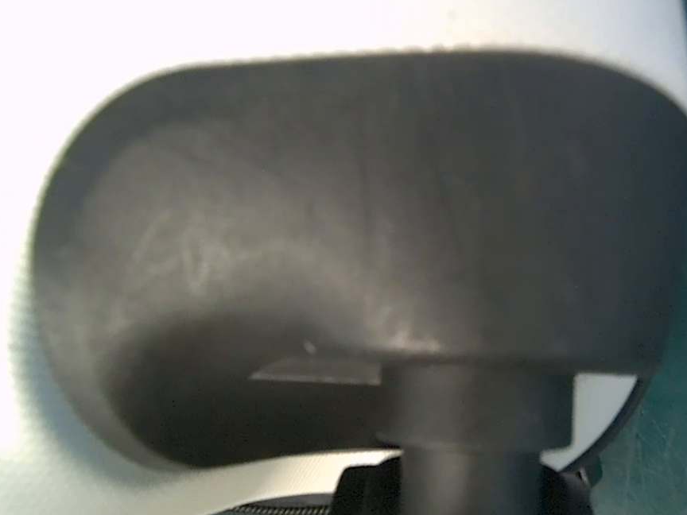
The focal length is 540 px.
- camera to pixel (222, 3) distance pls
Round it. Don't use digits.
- Three inches
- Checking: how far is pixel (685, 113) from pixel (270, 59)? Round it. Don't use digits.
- Two inches
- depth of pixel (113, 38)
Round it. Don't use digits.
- Three inches
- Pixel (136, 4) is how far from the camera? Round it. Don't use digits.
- Three inches
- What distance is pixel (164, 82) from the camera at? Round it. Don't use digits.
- Three inches
